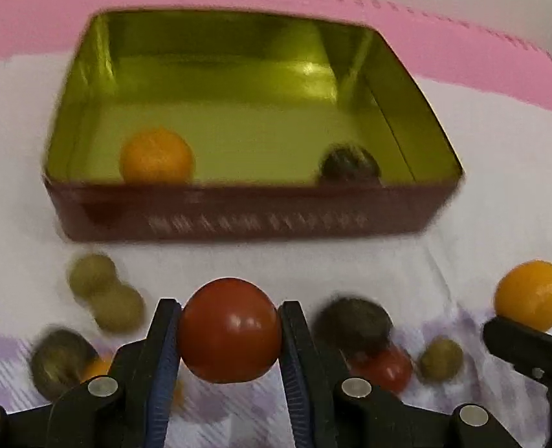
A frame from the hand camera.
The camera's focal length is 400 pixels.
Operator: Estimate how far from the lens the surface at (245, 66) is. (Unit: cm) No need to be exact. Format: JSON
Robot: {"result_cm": 32}
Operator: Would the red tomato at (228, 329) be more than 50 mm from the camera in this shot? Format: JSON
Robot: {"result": true}
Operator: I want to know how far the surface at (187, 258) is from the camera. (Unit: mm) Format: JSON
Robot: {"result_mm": 212}
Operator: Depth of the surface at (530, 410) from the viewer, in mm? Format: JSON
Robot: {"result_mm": 201}
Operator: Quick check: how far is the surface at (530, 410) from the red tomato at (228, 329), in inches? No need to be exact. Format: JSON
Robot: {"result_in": 9}
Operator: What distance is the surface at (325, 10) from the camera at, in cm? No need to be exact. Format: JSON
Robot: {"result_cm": 41}
